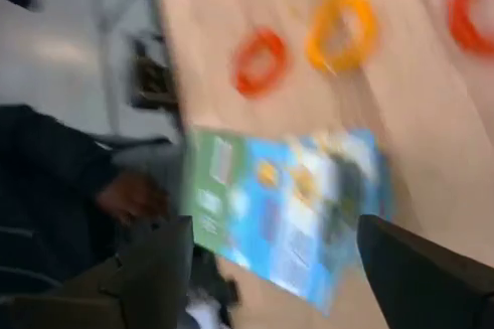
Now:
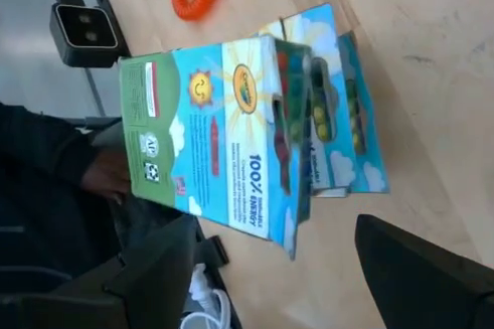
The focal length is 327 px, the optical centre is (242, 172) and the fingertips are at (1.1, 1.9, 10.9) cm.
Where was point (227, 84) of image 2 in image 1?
[291, 178]
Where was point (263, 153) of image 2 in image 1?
[309, 234]
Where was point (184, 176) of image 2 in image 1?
[240, 235]
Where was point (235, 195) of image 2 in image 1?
[282, 260]
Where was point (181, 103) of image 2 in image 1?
[249, 179]
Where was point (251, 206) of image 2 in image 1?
[294, 271]
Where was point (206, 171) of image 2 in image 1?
[260, 236]
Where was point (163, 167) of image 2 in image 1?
[222, 224]
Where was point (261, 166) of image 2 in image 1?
[307, 240]
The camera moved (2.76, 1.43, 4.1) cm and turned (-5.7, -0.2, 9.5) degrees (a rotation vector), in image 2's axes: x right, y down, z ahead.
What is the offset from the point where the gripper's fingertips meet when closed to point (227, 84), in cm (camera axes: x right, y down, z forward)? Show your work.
Same point in image 1: (291, 178)
Lens distortion: small
Corrected for the turn = (291, 178) rotated by (5.7, 0.2, -9.5) degrees = (290, 137)
Parallax in x = 290 - 227 = 63 px
Pixels from centre = 290 - 242 = 48 px
Depth = (focal length * move right - pixels from centre * move ahead) / parallax = (327 * 2.76 - 48 * 4.1) / 63 = (902.52 - 196.8) / 63 = 705.72 / 63 = 11.2 cm
Right of the camera = (x - centre x) * depth / focal length = (227 - 242) * 11.2 / 327 = -0.5 cm
Down from the camera = (y - centre y) * depth / focal length = (84 - 172) * 11.2 / 327 = -3.0 cm
Offset = (right, down, depth) - fingertips = (-0.5, -3.0, 11.2) - (1.1, 1.9, 10.9) = (-1.6, -4.9, 0.3) cm
Between the fingers? no
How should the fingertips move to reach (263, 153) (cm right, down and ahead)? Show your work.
Same point in image 1: (309, 234)
Lens distortion: small
Corrected for the turn = (309, 234) rotated by (5.7, 0.2, -9.5) degrees = (316, 189)
Parallax in x = 316 - 263 = 53 px
Pixels from centre = 316 - 242 = 74 px
Depth = (focal length * move right - pixels from centre * move ahead) / parallax = (327 * 2.76 - 74 * 4.1) / 53 = (902.52 - 303.4) / 53 = 599.12 / 53 = 11.3 cm
Right of the camera = (x - centre x) * depth / focal length = (263 - 242) * 11.3 / 327 = 0.7 cm
Down from the camera = (y - centre y) * depth / focal length = (153 - 172) * 11.3 / 327 = -0.7 cm
Offset = (right, down, depth) - fingertips = (0.7, -0.7, 11.3) - (1.1, 1.9, 10.9) = (-0.4, -2.6, 0.4) cm
Between the fingers? no
